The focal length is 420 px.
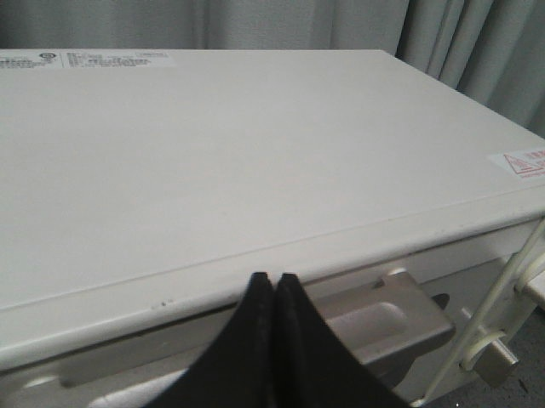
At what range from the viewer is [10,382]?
3.59 inches

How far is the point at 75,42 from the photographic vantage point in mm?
373

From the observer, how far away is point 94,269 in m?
0.104

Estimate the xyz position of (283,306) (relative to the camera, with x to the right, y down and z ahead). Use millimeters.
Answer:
(2, 27, 94)

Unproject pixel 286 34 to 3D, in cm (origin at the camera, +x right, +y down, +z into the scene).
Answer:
(1.3, -14.7, 40.4)

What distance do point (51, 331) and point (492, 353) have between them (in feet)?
0.800

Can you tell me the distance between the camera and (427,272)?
15.6 centimetres

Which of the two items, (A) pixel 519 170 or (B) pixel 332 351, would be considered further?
(A) pixel 519 170

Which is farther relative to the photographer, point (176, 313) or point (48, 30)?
point (48, 30)

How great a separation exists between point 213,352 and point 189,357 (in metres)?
0.033

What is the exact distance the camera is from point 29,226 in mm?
117

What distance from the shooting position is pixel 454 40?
1.613ft

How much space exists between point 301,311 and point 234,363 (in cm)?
2.3

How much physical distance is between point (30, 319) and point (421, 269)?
0.121 metres

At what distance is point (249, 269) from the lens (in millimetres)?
112

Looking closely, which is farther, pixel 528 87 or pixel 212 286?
pixel 528 87

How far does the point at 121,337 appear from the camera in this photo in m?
0.098

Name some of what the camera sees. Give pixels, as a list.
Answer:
- metal door handle (383, 319)
